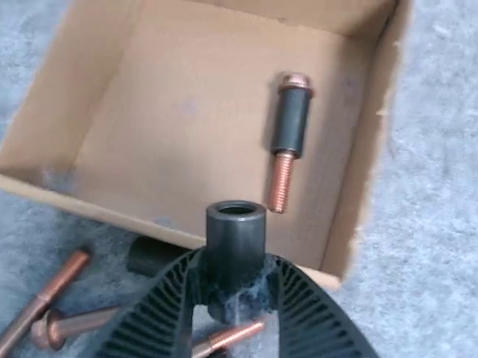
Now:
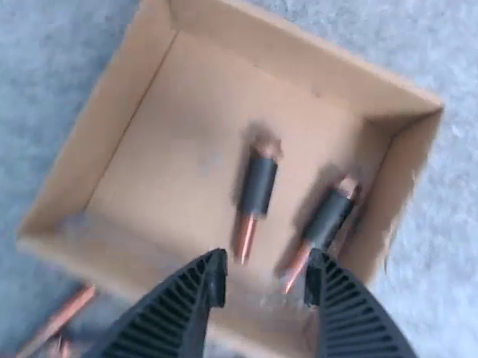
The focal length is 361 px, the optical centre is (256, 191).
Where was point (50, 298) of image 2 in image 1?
[34, 273]
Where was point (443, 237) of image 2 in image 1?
[457, 139]
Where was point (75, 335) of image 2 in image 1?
[64, 312]
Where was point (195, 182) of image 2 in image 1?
[176, 127]
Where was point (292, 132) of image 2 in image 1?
[270, 62]
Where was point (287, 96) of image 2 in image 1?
[257, 29]
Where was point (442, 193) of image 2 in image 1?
[442, 94]
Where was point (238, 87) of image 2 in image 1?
[206, 29]
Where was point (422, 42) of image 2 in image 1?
out of view
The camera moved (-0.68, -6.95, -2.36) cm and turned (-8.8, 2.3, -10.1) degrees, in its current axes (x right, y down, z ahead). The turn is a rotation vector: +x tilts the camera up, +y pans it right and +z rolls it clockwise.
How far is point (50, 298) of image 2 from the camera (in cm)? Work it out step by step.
In image 1: (34, 273)
Lens distortion: small
Without the rotation = (34, 273) rotated by (8.8, -2.3, 10.1) degrees = (11, 176)
Parallax in y = 176 - 298 = -122 px
Pixels from centre = 176 - 191 = -15 px
Depth = (focal length · move down - pixels from centre · move ahead) / parallax = (361 · (-6.95) - (-15) · (-2.36)) / (-122) = (-2508.95 - 35.4) / (-122) = -2544.35 / (-122) = 20.9 cm
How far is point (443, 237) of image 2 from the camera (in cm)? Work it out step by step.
In image 1: (457, 139)
Lens distortion: small
Without the rotation = (457, 139) rotated by (8.8, -2.3, 10.1) degrees = (454, 118)
Parallax in y = 118 - 237 = -119 px
Pixels from centre = 118 - 191 = -73 px
Depth = (focal length · move down - pixels from centre · move ahead) / parallax = (361 · (-6.95) - (-73) · (-2.36)) / (-119) = (-2508.95 - 172.28) / (-119) = -2681.23 / (-119) = 22.5 cm
